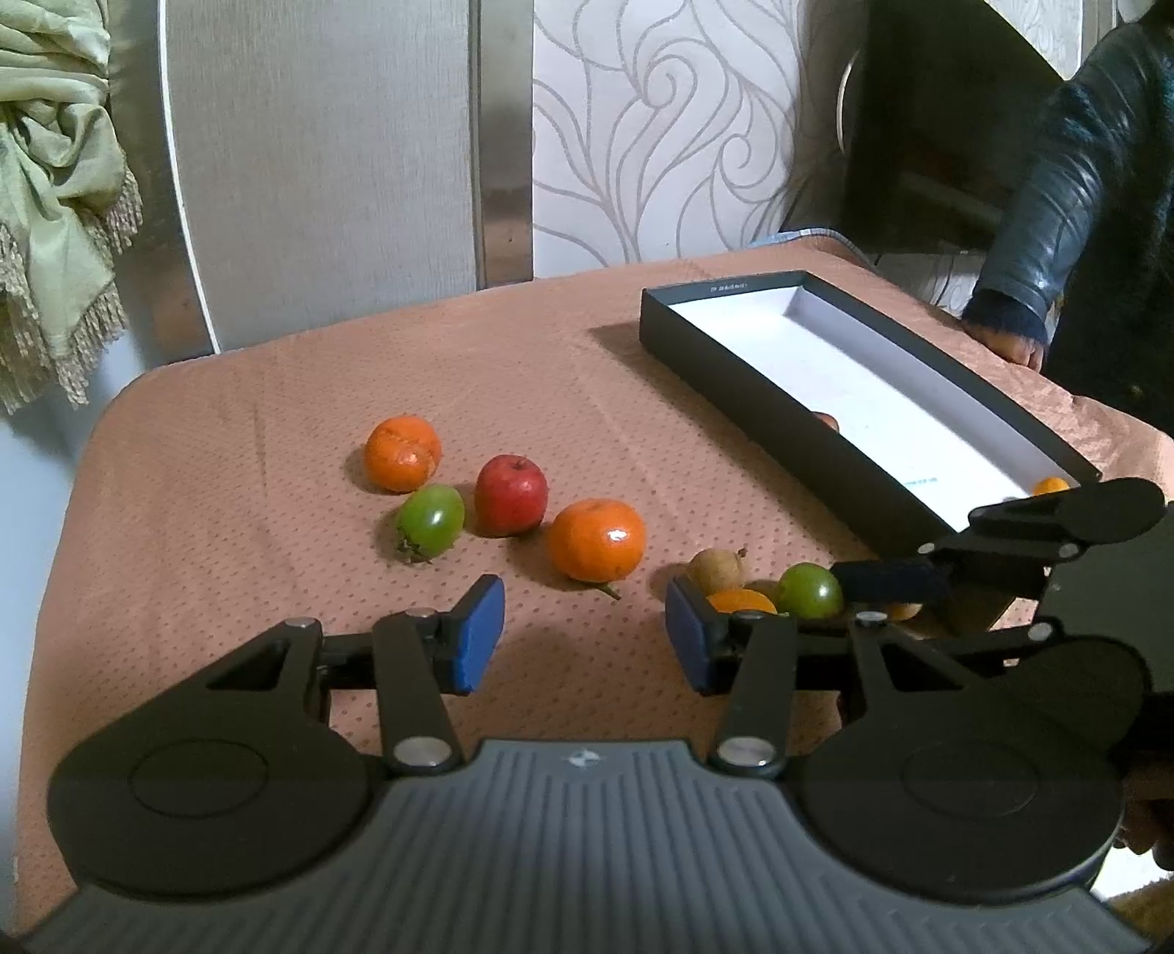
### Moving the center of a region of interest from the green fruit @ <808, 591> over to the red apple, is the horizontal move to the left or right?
left

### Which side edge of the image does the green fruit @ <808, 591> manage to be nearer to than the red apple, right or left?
right

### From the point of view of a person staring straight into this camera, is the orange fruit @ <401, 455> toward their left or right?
right

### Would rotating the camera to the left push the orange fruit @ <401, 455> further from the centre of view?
no

